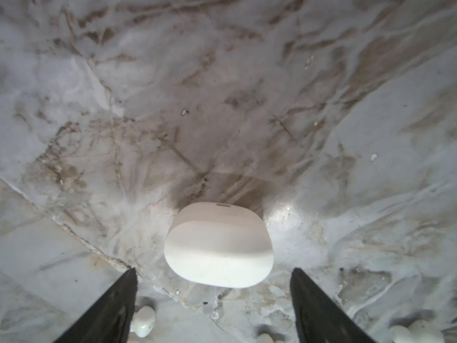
Input: Looking down the gripper's axis, how far ahead of the tips is the earbuds at pixel x=143, y=321? A rough figure will do.
Output: 2cm
Input: In this wrist-cam shot, is the earbuds at pixel x=143, y=321 right of the fingers?
[a] Yes
[b] No
Output: b
